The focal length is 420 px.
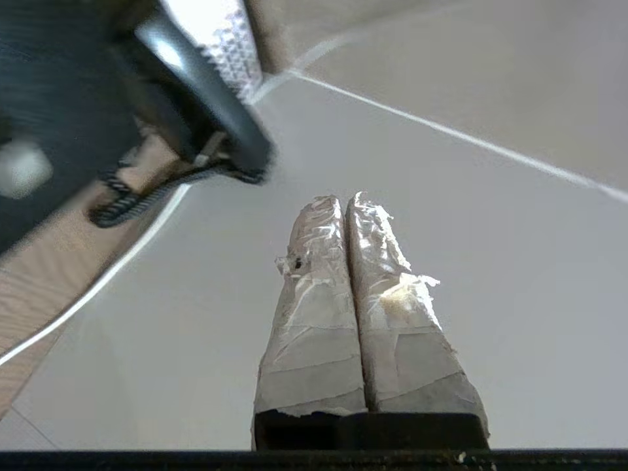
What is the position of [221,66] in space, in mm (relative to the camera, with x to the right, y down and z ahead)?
(-97, -177, 438)

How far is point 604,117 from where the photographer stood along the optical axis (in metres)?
0.375

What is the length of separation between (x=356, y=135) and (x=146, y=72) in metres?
0.255

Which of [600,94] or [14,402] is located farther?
[14,402]

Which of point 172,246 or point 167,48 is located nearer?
point 167,48

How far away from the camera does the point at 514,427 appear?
39.9 centimetres

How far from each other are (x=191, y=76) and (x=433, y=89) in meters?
0.248

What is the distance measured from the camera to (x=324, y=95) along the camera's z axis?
1.775ft

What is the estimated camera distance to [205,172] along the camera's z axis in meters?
0.537

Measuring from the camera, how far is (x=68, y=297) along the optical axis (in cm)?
47.9

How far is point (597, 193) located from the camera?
18.18 inches

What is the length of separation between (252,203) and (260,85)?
15.1cm

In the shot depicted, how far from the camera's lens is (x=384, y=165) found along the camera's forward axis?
0.502 m

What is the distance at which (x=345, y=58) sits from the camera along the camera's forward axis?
0.464m

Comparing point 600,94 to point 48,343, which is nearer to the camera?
point 600,94

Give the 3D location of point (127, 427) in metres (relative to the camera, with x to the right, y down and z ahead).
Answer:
(-0.204, 0.210, 0.453)

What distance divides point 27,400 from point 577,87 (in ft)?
2.139

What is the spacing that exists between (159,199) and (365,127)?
0.273m

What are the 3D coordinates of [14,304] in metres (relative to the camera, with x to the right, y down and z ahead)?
(-0.305, 0.070, 0.420)

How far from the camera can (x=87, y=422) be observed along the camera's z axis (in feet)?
1.513

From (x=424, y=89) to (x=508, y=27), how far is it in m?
0.120
